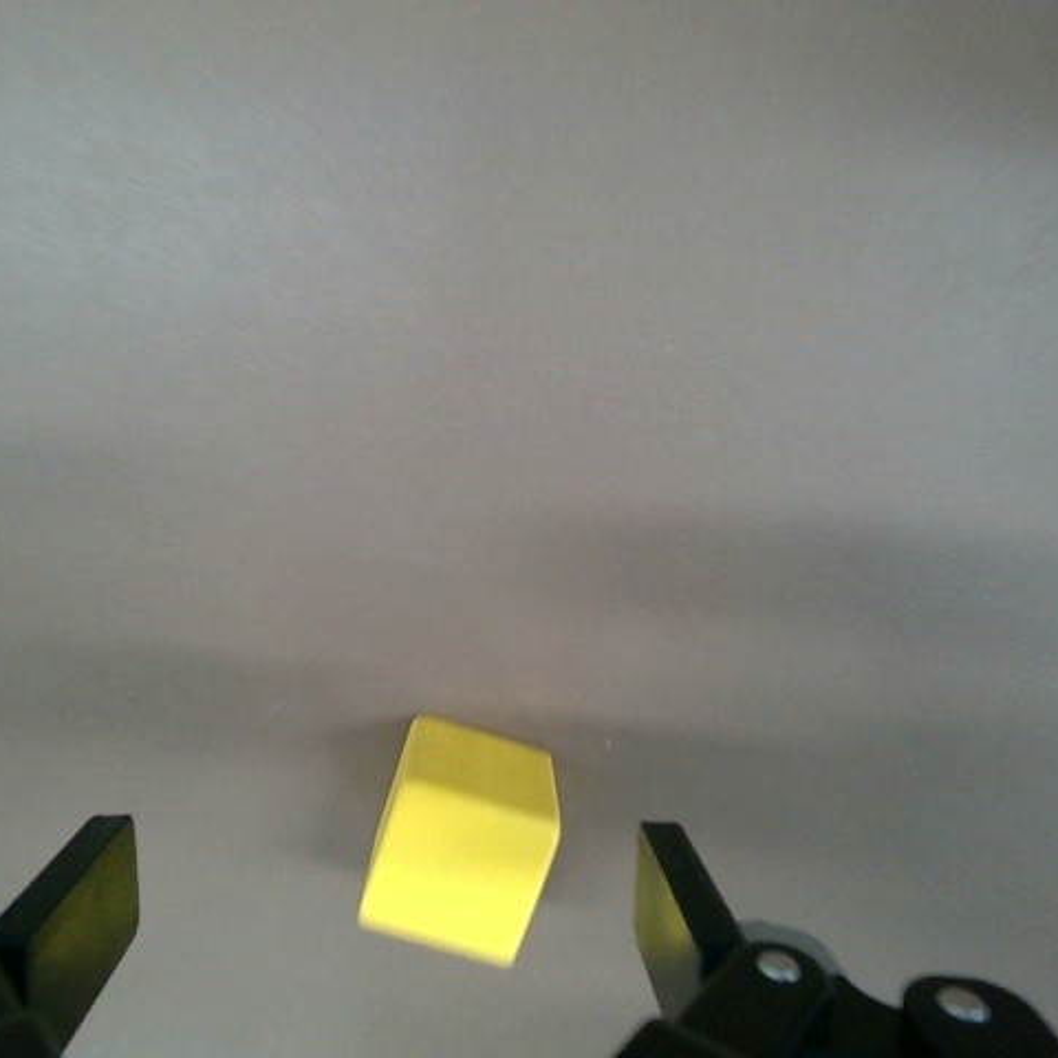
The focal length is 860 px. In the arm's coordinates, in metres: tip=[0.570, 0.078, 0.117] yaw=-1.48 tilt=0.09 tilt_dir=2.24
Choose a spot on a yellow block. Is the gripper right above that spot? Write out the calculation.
Yellow block: pixel (472, 827)
Where the gripper would land: (443, 648)
Offset right in the picture ≈ 0.011 m
Offset up in the picture ≈ -0.039 m
Picture right, in the arm's axes = (cos(yaw), sin(yaw)) = (cos(-1.48), sin(-1.48)) = (0.091, -0.996)
Picture up, in the arm's axes = (-sin(yaw), cos(yaw)) = (0.996, 0.091)
Move = offset right × picture right + offset up × picture up = 0.011 × (0.091, -0.996) + (-0.039) × (0.996, 0.091) = (-0.038, -0.015) m
Target = tip + move = (0.570, 0.078) + (-0.038, -0.015) = (0.532, 0.063) m
Length of the move = √((-0.038)² + (-0.015)²) = 0.041 m
Lined up (within 0.02 m)? 0.041 ≥ 0.02, so no
